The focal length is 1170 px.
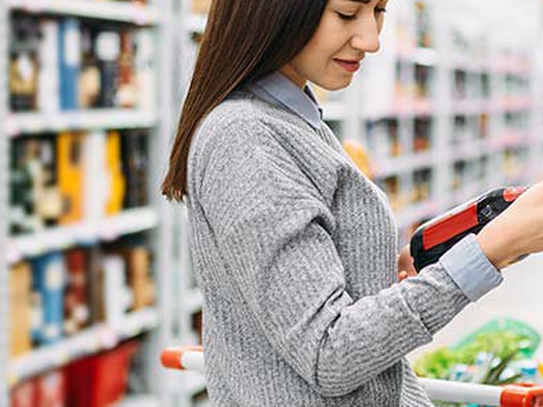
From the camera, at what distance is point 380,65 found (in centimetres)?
697

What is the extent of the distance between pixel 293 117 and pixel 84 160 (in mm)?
2789

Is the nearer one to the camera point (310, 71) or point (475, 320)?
point (310, 71)

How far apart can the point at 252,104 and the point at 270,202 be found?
0.14 meters

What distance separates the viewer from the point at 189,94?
1413mm

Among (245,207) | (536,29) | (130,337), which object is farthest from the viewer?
(536,29)

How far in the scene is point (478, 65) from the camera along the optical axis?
10896mm

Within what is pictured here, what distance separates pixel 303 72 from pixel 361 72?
16.7 ft

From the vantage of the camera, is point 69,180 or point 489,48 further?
point 489,48

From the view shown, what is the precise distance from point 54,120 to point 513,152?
1061 cm

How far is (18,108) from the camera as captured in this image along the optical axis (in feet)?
12.2

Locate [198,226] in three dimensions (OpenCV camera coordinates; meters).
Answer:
(-0.08, 0.03, 1.37)

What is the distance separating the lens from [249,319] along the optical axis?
1.36 metres

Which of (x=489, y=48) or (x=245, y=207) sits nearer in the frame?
(x=245, y=207)

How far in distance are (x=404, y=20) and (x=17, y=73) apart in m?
4.77

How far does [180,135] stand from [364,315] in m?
0.34

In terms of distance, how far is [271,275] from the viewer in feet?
4.13

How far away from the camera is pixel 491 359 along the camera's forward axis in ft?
6.19

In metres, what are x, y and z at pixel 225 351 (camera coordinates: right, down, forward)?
(-0.05, 0.17, 1.40)

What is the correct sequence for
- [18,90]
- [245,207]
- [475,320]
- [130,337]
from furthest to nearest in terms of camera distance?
[475,320] → [130,337] → [18,90] → [245,207]

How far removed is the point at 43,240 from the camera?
3793 millimetres

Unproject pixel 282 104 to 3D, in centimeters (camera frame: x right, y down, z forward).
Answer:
(1, -12, 137)

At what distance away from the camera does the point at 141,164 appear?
4488mm
